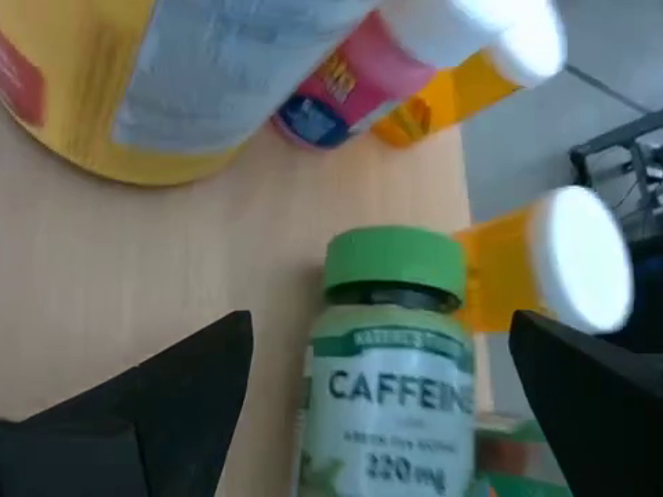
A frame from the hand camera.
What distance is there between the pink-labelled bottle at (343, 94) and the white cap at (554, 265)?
78 mm.
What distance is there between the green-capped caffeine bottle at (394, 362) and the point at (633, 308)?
2216 mm.
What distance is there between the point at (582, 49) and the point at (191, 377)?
3414 mm.
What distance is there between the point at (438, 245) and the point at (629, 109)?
3620 mm.
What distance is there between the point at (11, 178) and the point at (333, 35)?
85 mm.
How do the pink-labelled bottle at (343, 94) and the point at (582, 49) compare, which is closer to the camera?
The pink-labelled bottle at (343, 94).
